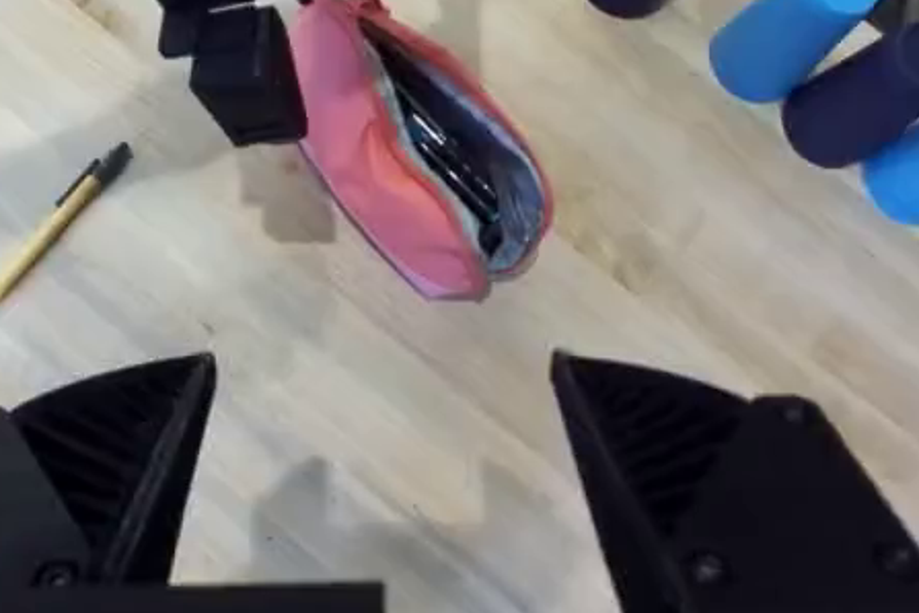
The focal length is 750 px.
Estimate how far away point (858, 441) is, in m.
0.538
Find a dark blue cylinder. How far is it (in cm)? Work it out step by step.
Location: (850, 112)
Opposite edges: (855, 55), (901, 134)
Apparent size = √((901 − 855)² + (134 − 55)²) = 91 px
Actual size ≈ 6.4 cm
Depth = focal length × actual size ÷ apparent size = 750 × 6.4 ÷ 91 = 52.7 cm
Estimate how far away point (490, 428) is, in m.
0.516
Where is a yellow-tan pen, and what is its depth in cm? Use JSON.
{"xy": [105, 169], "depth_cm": 52.3}
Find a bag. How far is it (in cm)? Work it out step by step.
Location: (420, 157)
Opposite edges: (304, 8), (511, 274)
Apparent size = √((511 − 304)² + (274 − 8)²) = 337 px
Actual size ≈ 22.2 cm
Depth = focal length × actual size ÷ apparent size = 750 × 22.2 ÷ 337 = 49.4 cm
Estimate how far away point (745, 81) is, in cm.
57.2
